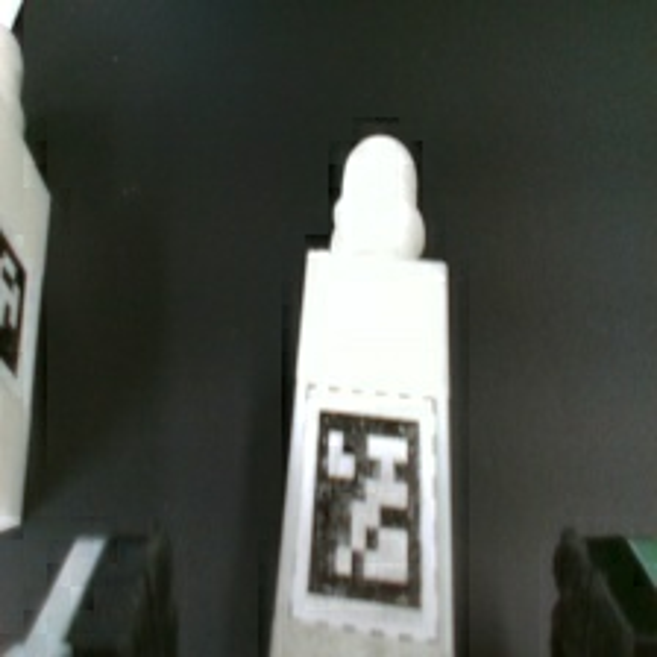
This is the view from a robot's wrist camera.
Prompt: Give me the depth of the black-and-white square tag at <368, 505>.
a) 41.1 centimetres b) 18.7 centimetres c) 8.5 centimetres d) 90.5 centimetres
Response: c)

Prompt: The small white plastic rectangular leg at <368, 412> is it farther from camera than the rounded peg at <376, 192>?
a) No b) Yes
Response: a)

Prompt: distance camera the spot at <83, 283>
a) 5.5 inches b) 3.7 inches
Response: a)

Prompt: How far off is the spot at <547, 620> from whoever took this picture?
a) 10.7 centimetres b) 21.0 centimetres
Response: a)

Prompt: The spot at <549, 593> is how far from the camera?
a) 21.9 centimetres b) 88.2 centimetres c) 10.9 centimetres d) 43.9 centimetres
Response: c)

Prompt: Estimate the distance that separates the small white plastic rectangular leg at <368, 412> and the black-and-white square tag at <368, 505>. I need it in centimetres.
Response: 1.1 centimetres

